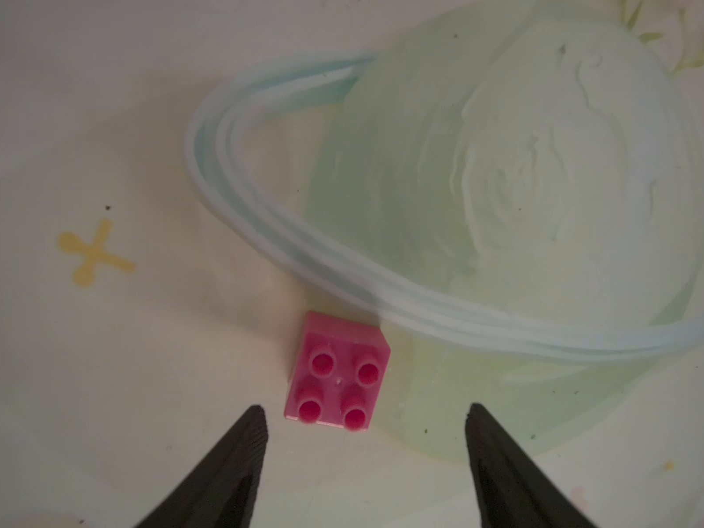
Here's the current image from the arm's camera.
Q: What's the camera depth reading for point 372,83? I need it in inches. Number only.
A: 4.4
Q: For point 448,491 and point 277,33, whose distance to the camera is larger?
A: point 448,491
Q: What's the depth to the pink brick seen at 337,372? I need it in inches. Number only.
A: 4.2
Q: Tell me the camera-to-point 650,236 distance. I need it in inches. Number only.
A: 5.4
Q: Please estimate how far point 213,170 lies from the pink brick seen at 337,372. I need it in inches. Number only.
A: 3.2
